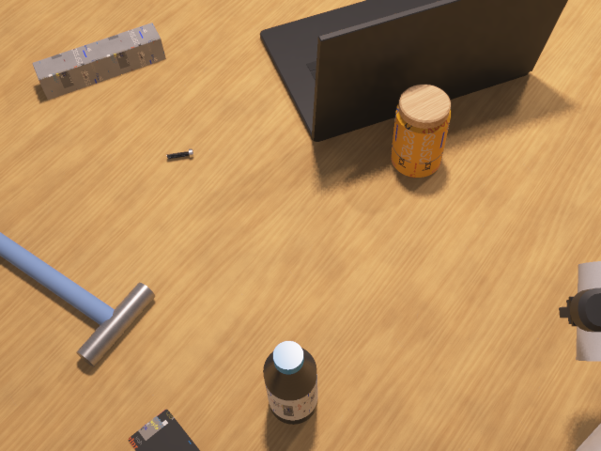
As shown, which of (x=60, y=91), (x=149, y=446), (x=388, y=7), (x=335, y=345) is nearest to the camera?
(x=149, y=446)

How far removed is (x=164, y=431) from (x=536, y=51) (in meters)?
0.717

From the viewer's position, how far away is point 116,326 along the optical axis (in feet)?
2.820

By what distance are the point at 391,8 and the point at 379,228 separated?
1.343ft

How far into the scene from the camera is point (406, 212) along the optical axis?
0.962 meters

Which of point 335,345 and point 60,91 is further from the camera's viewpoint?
point 60,91

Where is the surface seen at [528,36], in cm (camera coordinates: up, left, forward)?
(25.7, -30.9, 98.7)

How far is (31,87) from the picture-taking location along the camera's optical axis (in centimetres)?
110.7

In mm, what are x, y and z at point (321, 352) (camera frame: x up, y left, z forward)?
(-150, -25, 859)

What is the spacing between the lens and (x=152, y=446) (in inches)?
31.67

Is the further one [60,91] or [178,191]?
[60,91]

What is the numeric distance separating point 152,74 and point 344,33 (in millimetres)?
395

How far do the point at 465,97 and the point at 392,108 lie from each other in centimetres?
12.3

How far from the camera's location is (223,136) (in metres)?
1.043

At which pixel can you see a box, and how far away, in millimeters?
(100, 61), 1078 millimeters

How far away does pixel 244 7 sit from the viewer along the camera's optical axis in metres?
1.190

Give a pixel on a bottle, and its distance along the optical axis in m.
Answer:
(291,382), 0.729 m

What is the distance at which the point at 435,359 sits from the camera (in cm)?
85.0

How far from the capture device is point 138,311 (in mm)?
878
